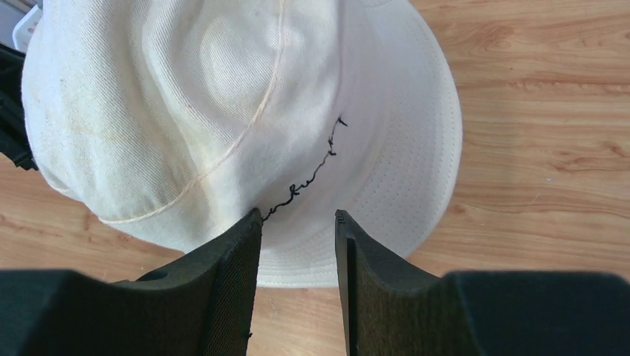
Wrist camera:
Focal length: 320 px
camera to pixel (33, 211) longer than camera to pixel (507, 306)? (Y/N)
Y
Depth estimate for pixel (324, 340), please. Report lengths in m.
0.332
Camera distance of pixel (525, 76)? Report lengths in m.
0.320
